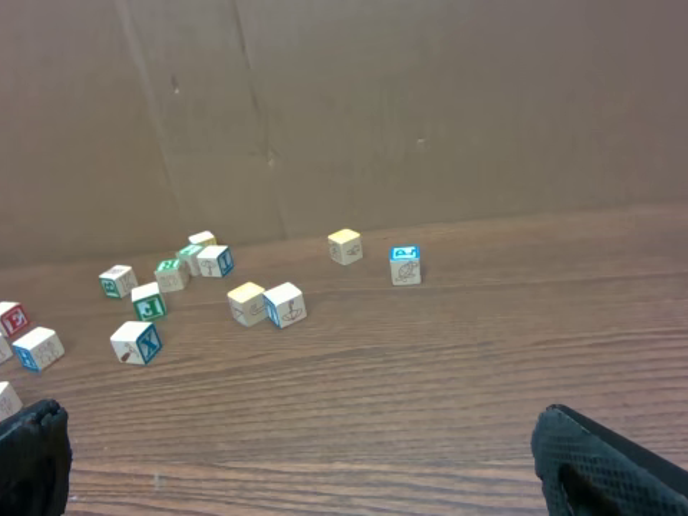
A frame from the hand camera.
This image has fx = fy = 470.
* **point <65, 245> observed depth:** 71.5 centimeters
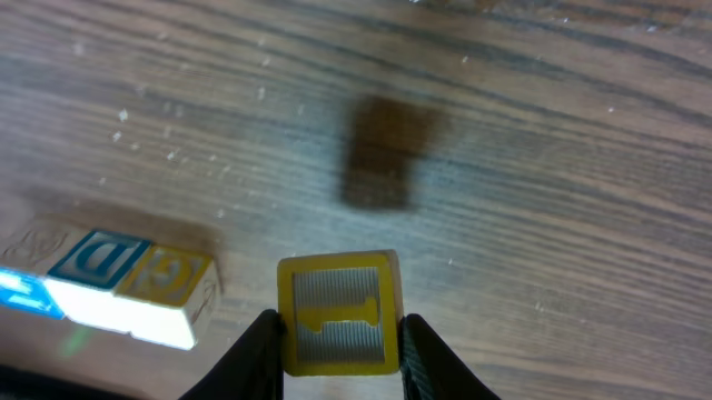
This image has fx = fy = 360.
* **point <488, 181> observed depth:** 11.4 centimeters
